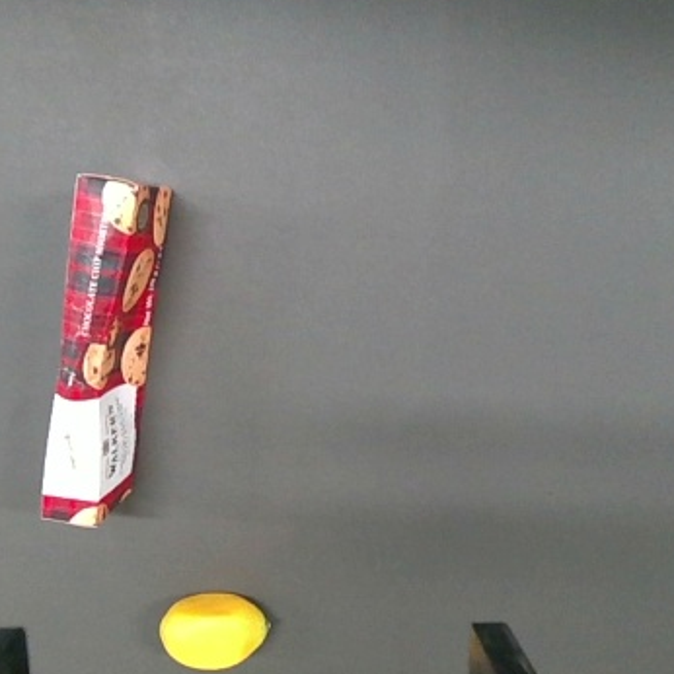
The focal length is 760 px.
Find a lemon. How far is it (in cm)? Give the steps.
Position in the image: (209, 630)
Endpoints: (160, 631), (267, 631)
Span in pixels = 267 - 160 = 107 px
True span ≈ 8.1 cm
Distance = focal length * true span / span in pixels = 760 * 8.1 / 107 = 57.5 cm
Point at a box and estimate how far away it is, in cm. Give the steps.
Position in the image: (119, 224)
Endpoints: (78, 524), (125, 179)
Span in pixels = sqrt((125 - 78)^2 + (524 - 179)^2) = 348 px
True span ≈ 22.7 cm
Distance = focal length * true span / span in pixels = 760 * 22.7 / 348 = 49.6 cm
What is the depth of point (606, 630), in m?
0.618
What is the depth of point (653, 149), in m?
0.532
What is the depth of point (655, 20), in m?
0.512
